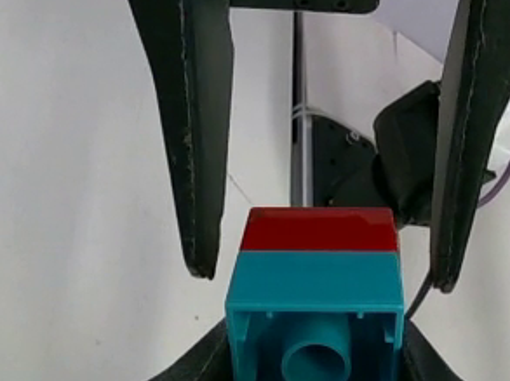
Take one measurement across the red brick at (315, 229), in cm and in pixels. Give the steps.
Actual size ~ 3.1 cm
Endpoints: (246, 229), (395, 229)
Size in the image = 395 - 246 = 149 px
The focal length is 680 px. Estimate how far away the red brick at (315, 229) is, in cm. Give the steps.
Distance from the camera = focal length * actual size / size in the image = 680 * 3.1 / 149 = 14.1 cm
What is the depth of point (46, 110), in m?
0.440
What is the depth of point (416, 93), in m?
0.490
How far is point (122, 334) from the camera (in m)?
0.410
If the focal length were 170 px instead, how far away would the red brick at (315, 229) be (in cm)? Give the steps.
Distance from the camera = focal length * actual size / size in the image = 170 * 3.1 / 149 = 3.5 cm
